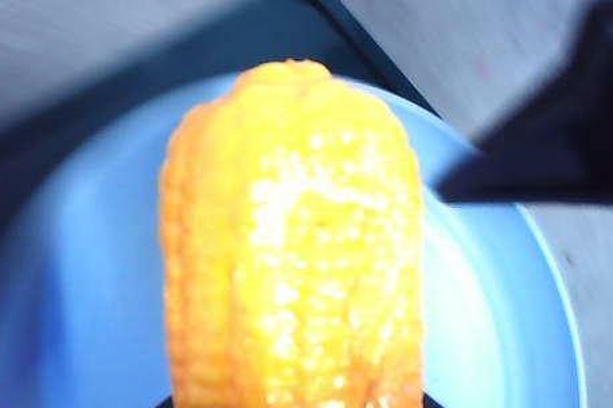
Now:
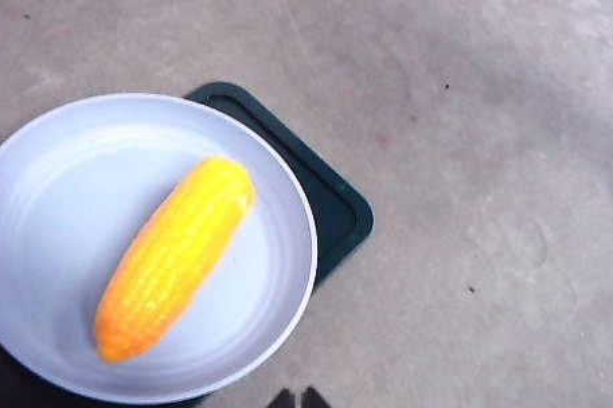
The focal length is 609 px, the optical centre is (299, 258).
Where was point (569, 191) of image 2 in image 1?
out of view
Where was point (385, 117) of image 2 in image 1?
[489, 43]
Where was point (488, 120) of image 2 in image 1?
hidden
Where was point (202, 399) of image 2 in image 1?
hidden
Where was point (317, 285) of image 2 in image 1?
hidden
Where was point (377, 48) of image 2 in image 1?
out of view
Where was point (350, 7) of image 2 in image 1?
out of view
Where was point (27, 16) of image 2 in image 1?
out of view
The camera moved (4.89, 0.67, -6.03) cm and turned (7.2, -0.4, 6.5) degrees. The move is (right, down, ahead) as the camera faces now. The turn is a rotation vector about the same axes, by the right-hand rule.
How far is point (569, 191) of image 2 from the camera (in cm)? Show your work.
Same point in image 1: out of view, so can't triangulate
Depth by eye ≈ 50.2 cm
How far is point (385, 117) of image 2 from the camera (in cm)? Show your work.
Same point in image 1: (489, 43)
Lens distortion: small
Without the rotation = (489, 43) rotated by (-7.2, 0.4, -6.5) degrees = (466, 106)
Disparity in x = 466 − 385 = 81 px
Pixels from centre = 466 − 299 = 167 px
Depth = (focal length × move right − pixels from centre × move ahead) ÷ disparity = (609 × 4.89 − 167 × (-6.03)) ÷ 81 = (2978.01 − (-1007.01)) ÷ 81 = 3985.02 ÷ 81 = 49.2 cm
